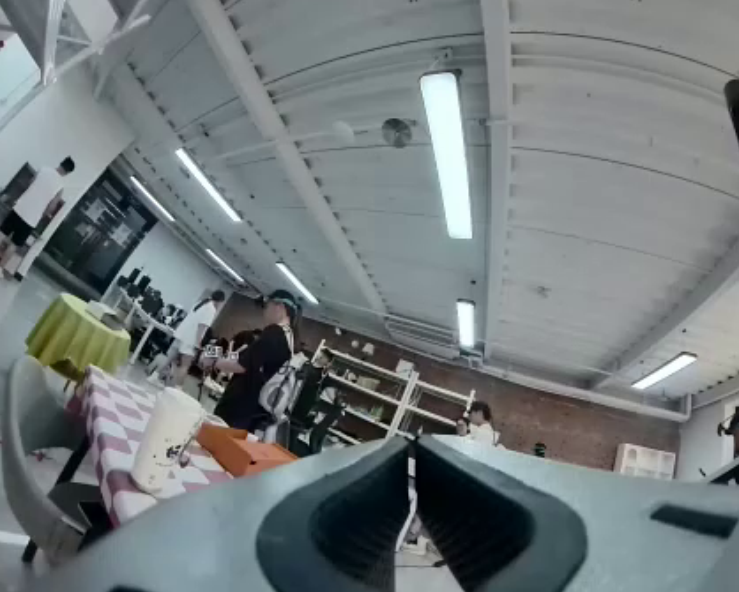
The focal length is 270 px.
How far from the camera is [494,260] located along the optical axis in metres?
2.318

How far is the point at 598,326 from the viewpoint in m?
2.526

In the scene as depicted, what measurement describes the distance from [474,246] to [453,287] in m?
0.921

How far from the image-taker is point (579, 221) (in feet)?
5.583

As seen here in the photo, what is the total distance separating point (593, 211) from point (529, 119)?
2.858 feet

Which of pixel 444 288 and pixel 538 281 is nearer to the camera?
pixel 538 281

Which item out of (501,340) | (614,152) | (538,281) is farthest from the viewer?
(501,340)

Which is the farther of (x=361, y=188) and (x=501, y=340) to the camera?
(x=501, y=340)

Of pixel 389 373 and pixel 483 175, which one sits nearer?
pixel 483 175

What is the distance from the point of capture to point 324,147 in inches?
93.64

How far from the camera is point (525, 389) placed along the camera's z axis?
4091mm

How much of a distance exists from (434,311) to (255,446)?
3784mm

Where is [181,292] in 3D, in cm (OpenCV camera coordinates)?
(-417.9, -9.7, 541.2)

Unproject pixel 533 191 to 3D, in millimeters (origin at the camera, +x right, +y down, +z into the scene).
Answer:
(1228, -816, 1736)

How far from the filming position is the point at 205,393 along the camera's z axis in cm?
399.0

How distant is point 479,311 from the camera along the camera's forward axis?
3.650 m

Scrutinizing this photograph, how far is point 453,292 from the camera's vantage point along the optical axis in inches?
137.35

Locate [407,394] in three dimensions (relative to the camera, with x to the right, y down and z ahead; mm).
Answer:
(599, 1624, 4156)

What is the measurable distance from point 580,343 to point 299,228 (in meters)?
4.406

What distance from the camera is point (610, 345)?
2.681m

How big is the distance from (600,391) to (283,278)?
21.198 feet

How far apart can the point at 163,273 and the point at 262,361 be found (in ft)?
16.727

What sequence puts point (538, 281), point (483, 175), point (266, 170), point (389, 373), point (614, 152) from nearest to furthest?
point (614, 152), point (483, 175), point (538, 281), point (266, 170), point (389, 373)
